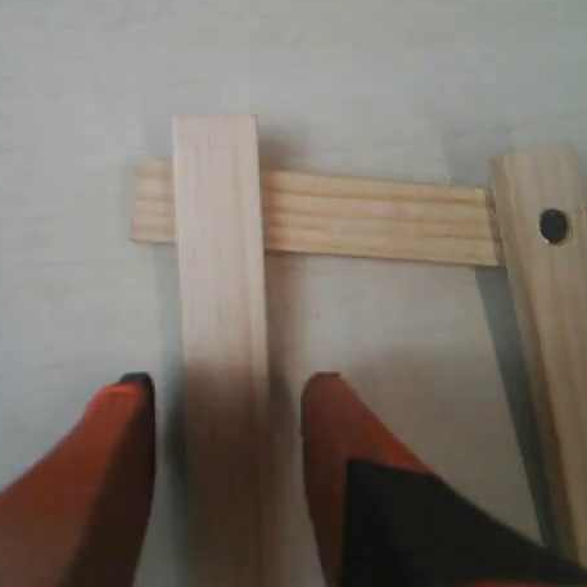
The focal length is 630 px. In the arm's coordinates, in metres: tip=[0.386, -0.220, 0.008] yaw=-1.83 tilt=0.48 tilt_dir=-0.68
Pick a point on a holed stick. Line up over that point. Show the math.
Holed stick: at (555, 344)
Spot straight below the gripper: (229, 413)
Gap right in the image: about 0.072 m
Gap up in the image: about 0.013 m
Image right, in the arm's axes = (cos(yaw), sin(yaw)) = (cos(-1.83), sin(-1.83)) = (-0.256, -0.967)
Image up, in the arm's axes = (-sin(yaw), cos(yaw)) = (0.967, -0.256)
Move = gap right * image right + gap up * image up = 0.072 * (-0.256, -0.967) + 0.013 * (0.967, -0.256) = (-0.006, -0.073) m
New position = tip + move = (0.386, -0.220) + (-0.006, -0.073) = (0.380, -0.293) m
Distance to move = sqrt((-0.006)^2 + (-0.073)^2) = 0.073 m
Lined up before moving (within 0.02 m)? 0.073 >= 0.02, so no
